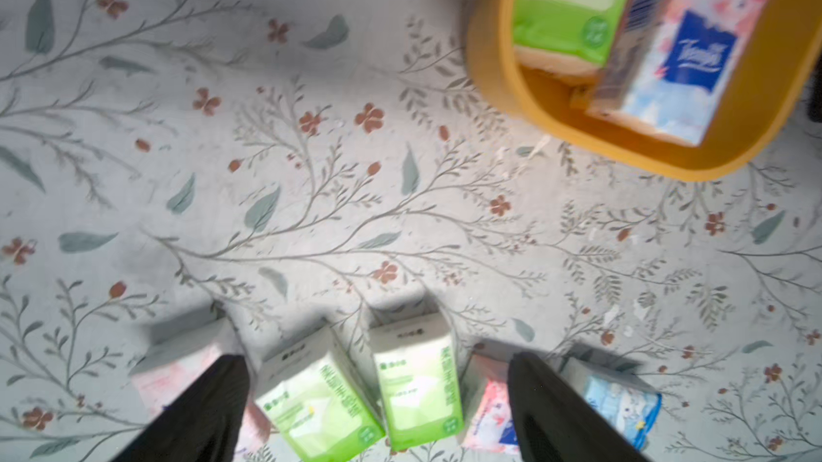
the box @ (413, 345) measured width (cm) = 4.9
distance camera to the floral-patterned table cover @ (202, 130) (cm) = 18.7
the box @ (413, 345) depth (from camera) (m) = 0.201
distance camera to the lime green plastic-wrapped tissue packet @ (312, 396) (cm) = 19.5
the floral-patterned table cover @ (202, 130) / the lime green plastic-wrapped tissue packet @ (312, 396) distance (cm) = 15.9
